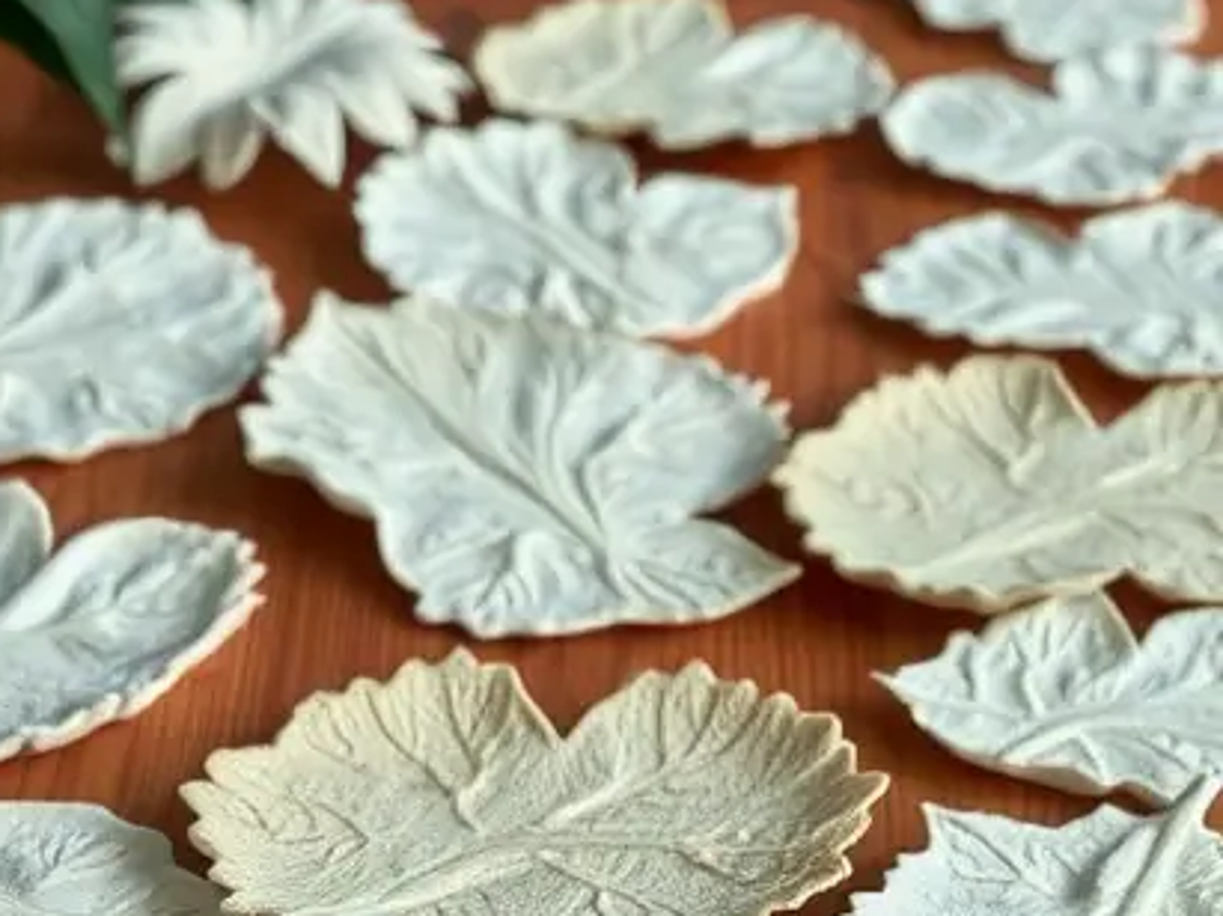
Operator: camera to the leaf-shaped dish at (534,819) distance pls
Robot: 960 millimeters
